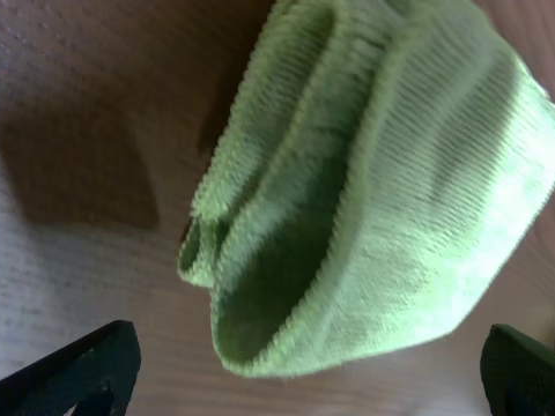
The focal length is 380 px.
Am I right that pixel 22,272 is closer to the camera than pixel 355,24, or not?
no
What's the distance from my viewpoint to pixel 89,303? Report lengths in millimeters. No need to be exact. Just the number.
123
Tell me how far it is between pixel 269,202 and pixel 22,272. Report lengths in millimeters. No need to be exact. Just the number.
74
In the actual world, pixel 97,28 is how far from pixel 355,24? Report lengths in millimeters. No need to be exact. Just the number.
63
What's the range from the camera to pixel 269,202? Report lengths in millimeters. No need to be exact. Just the number.
96
Depth estimate for pixel 467,130, please. Report lengths in millimeters. No need to be exact. Just the number.
102
